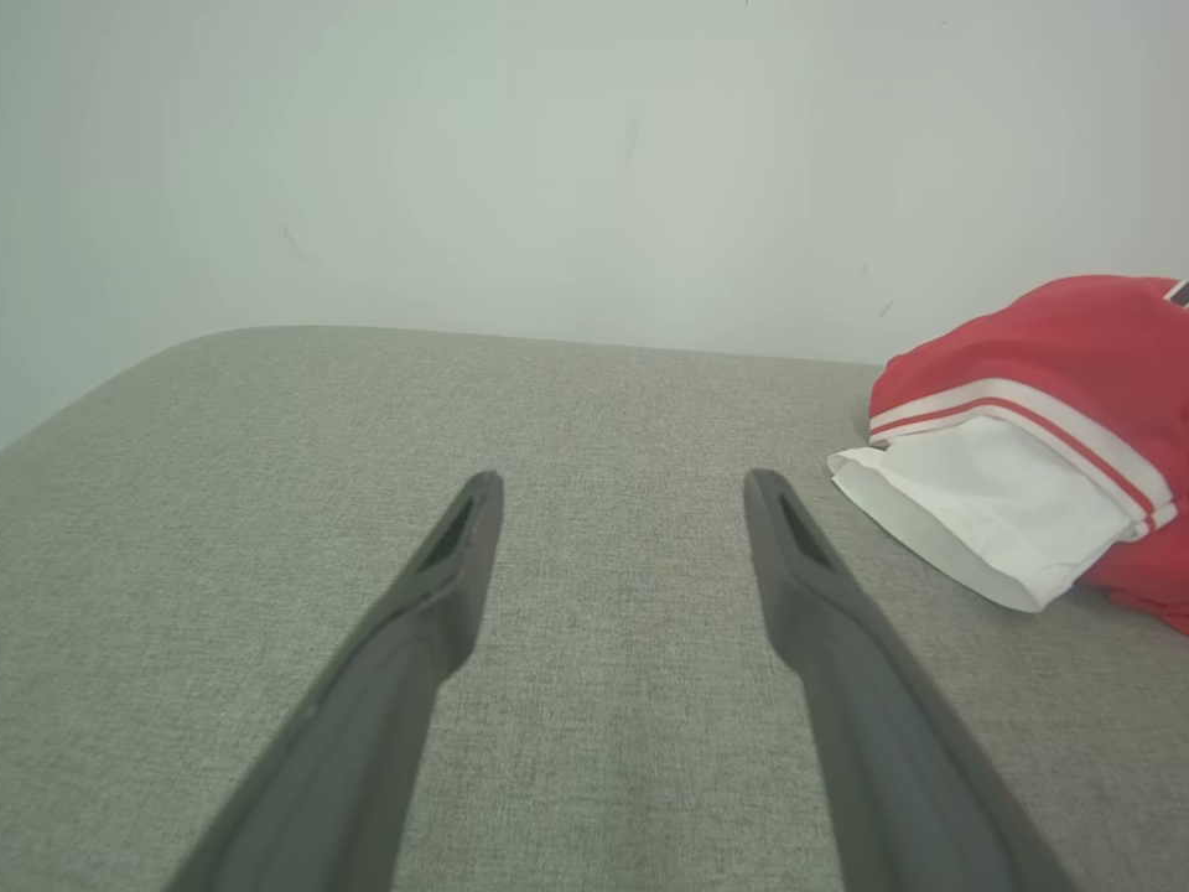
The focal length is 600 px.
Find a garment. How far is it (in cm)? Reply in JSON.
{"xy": [1123, 460], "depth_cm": 21.9}
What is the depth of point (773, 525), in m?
0.092
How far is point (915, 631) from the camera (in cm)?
22.3
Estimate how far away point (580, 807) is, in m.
0.169
